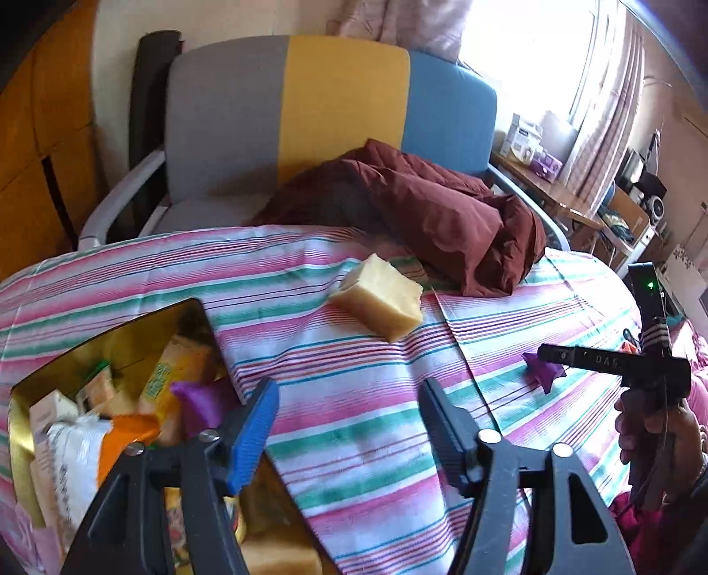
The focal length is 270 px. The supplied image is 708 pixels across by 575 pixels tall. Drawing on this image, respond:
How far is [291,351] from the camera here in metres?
0.229

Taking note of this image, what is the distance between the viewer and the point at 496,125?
2.969 feet

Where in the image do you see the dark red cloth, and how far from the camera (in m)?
[441, 212], 0.310 m

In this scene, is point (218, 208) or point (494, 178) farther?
point (494, 178)

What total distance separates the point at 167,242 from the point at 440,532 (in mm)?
448

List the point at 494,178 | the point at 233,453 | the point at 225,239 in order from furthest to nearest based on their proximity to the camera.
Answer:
1. the point at 494,178
2. the point at 225,239
3. the point at 233,453

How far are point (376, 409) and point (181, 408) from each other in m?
0.152

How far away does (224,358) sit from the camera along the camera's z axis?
0.559 feet

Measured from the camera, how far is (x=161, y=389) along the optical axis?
0.552 ft

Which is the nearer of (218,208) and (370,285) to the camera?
(370,285)

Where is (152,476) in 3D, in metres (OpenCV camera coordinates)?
(-0.059, 0.050, 0.054)

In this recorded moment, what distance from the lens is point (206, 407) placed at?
0.154 m

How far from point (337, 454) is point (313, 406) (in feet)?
0.143

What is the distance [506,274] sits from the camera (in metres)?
0.332

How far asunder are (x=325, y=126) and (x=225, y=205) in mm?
377

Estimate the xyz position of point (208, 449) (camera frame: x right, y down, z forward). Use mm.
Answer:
(-42, 42, 67)

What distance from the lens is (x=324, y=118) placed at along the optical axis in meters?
0.651

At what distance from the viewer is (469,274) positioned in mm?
295

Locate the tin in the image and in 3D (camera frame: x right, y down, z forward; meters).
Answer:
(133, 330), at (-0.186, 0.018, 0.182)
